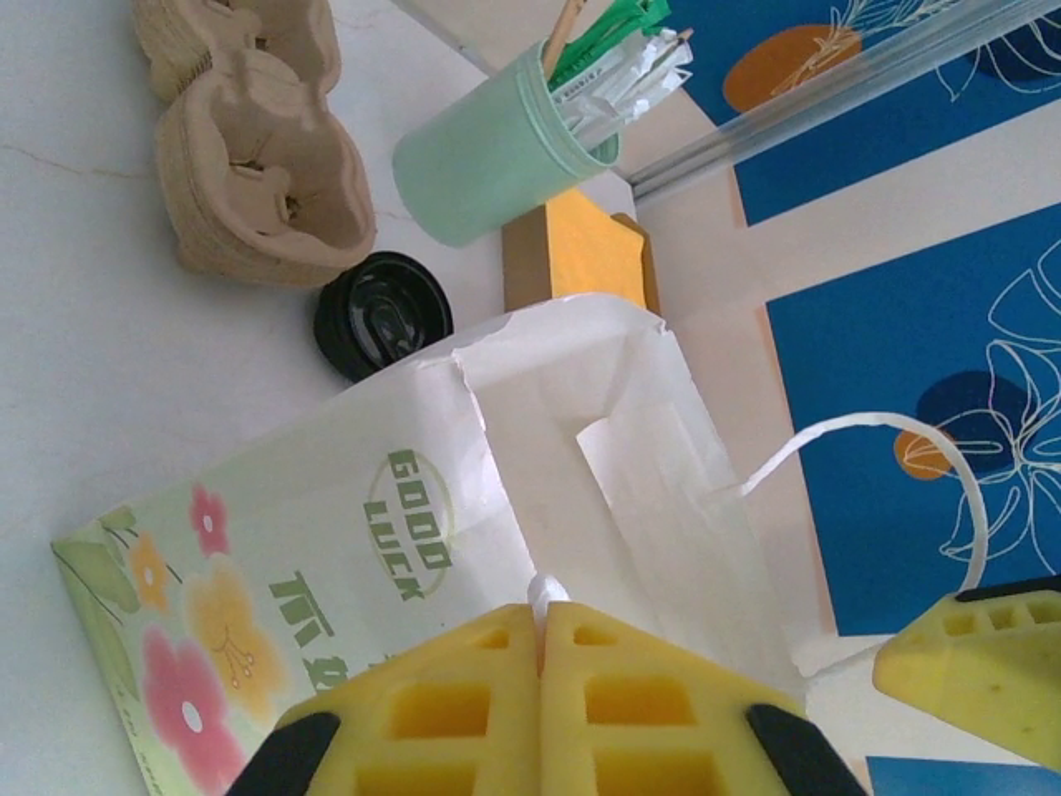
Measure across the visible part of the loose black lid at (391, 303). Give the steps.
Real size ≈ 9.3 cm
Opposite edges: (317, 342), (436, 280)
Size in the image = √((436 − 317)² + (342 − 280)²) = 134 px
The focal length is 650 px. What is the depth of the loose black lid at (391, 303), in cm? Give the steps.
Distance from the camera = focal length × real size / size in the image = 650 × 9.3 / 134 = 45.1 cm
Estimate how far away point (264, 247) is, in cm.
32.4
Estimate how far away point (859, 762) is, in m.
0.707
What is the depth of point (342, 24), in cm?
53.3
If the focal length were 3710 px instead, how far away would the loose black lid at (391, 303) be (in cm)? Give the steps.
Distance from the camera = focal length × real size / size in the image = 3710 × 9.3 / 134 = 257.5 cm
